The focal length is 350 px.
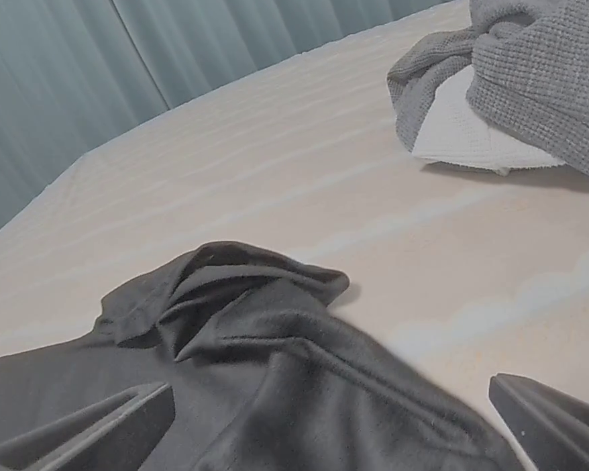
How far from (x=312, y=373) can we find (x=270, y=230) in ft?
0.43

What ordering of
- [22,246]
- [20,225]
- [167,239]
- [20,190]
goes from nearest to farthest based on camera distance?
[167,239]
[22,246]
[20,225]
[20,190]

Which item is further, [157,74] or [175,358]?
[157,74]

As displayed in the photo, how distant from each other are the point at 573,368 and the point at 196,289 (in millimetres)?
151

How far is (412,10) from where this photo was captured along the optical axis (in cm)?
112.2

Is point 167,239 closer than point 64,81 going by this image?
Yes

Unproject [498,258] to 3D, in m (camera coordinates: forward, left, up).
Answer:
(0.143, -0.093, -0.012)

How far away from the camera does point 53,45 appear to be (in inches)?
48.58

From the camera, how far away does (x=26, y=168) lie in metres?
1.62

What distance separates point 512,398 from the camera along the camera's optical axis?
0.07 meters

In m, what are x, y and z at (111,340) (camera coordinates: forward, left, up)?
(0.192, 0.109, -0.063)

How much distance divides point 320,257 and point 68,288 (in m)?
0.27

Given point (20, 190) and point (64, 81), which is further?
point (20, 190)

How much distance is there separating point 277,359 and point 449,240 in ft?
0.34

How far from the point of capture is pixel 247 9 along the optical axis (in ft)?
3.80

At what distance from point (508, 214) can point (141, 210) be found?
0.37m

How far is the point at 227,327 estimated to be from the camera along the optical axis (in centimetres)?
13.2

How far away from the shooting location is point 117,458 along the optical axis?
0.07 m

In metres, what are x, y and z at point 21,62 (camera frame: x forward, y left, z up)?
(1.273, 1.292, 0.778)

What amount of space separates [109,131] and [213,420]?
1.68 meters

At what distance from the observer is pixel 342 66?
583 millimetres

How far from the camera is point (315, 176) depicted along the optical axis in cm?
27.6

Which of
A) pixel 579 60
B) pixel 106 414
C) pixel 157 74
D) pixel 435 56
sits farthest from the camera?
pixel 157 74
